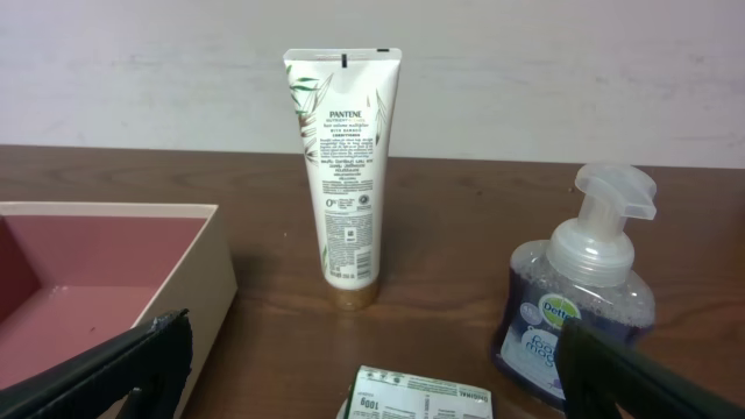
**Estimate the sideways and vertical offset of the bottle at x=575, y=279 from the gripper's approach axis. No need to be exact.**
12cm to the right and 5cm down

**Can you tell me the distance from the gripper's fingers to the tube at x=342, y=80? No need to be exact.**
about 19cm

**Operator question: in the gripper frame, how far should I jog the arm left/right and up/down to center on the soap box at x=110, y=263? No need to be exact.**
23cm to the left and 11cm down

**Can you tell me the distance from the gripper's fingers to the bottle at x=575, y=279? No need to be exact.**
about 16cm

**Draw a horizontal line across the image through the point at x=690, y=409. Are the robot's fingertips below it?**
no

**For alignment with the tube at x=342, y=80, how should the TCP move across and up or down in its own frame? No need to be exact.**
2cm to the left and 4cm up

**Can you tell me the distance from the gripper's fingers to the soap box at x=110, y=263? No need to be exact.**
about 33cm

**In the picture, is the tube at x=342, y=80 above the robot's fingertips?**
yes

